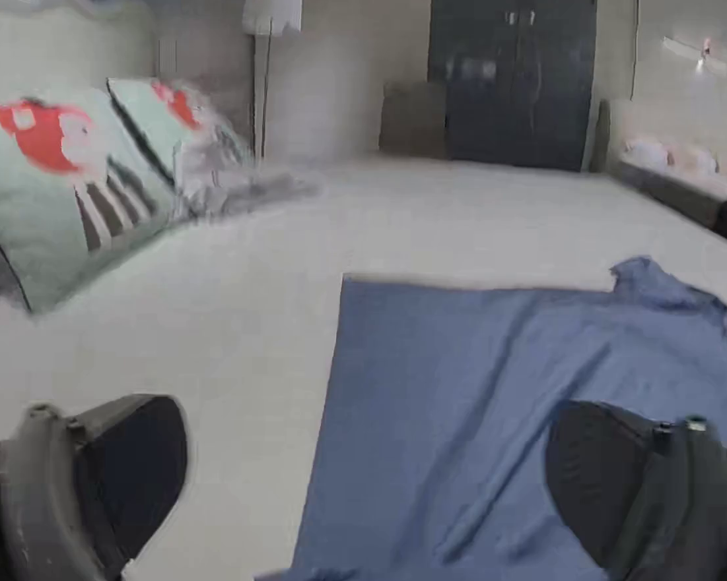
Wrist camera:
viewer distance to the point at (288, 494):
26.2 cm
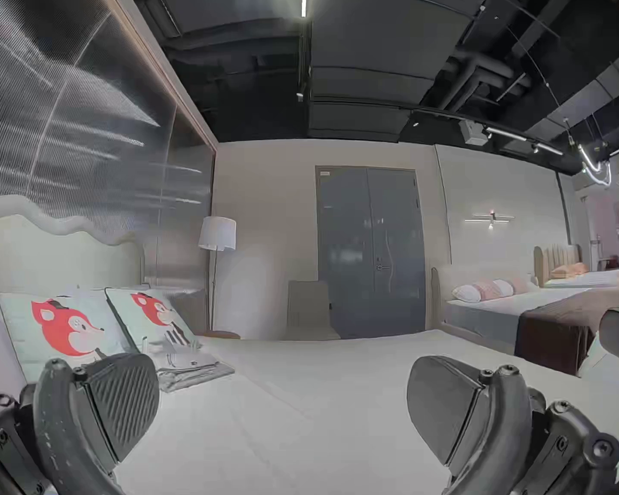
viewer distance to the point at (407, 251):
307.9 cm
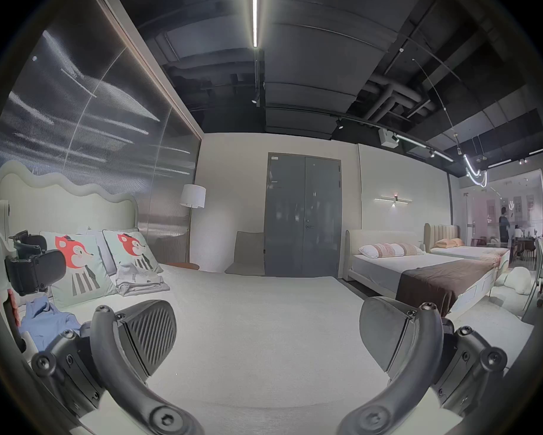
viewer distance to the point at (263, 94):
206.8 cm
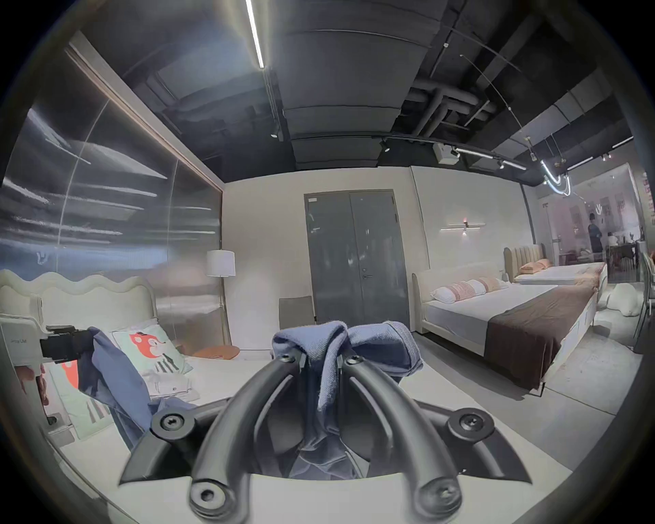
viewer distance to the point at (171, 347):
90.2 cm
